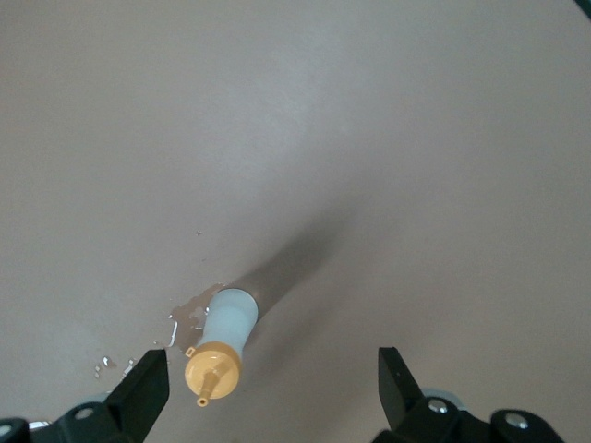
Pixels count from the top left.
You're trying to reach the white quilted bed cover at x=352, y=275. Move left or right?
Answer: No white quilted bed cover in view
Where in the image can you see the sauce bottle?
Answer: x=222, y=337
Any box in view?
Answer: No
